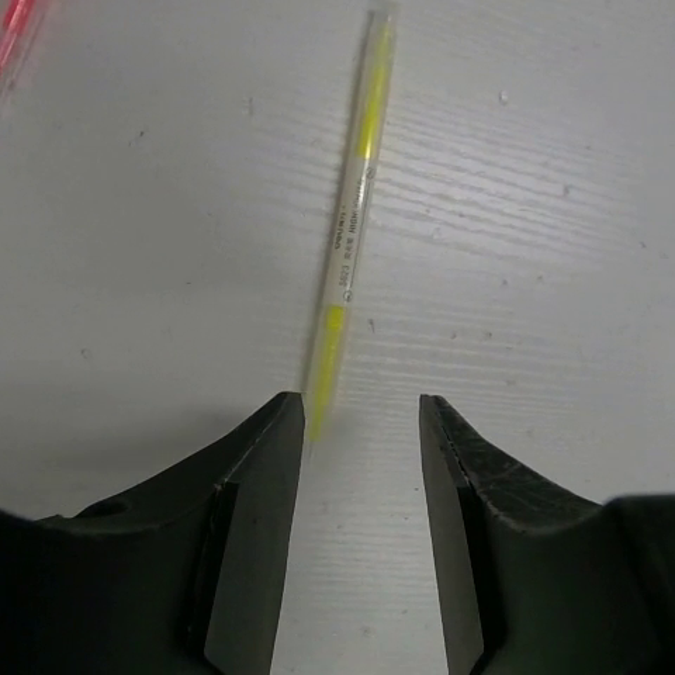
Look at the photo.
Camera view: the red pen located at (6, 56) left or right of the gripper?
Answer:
Left
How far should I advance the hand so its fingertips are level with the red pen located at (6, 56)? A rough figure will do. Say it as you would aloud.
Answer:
Eight centimetres
